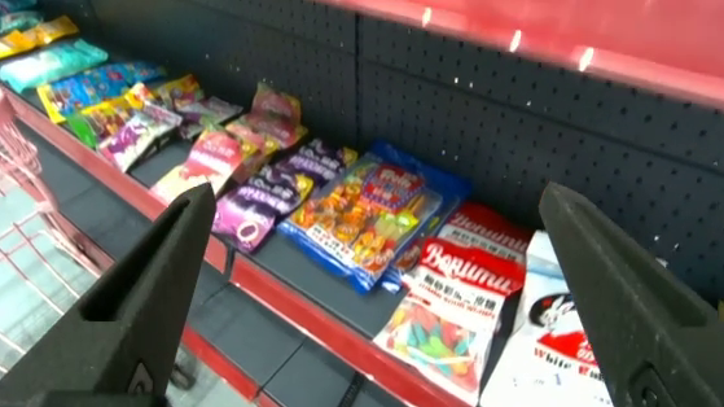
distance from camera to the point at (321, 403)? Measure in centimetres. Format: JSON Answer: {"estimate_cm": 84.6}
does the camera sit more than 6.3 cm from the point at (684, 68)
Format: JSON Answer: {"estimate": true}
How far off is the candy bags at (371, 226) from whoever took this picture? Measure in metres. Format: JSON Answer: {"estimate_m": 0.584}
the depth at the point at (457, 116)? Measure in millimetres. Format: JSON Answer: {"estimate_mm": 610}
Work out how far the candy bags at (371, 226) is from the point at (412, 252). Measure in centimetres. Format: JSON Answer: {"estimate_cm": 6.6}
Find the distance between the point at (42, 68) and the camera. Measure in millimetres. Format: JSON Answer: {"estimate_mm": 921}
